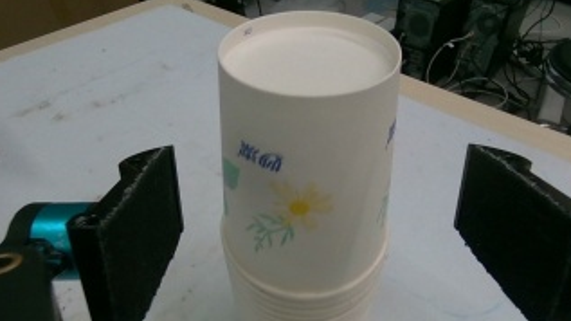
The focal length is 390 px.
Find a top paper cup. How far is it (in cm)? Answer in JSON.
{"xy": [308, 62], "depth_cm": 11.3}
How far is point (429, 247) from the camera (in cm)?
27.9
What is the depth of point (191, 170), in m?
0.341
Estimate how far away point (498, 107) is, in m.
1.497
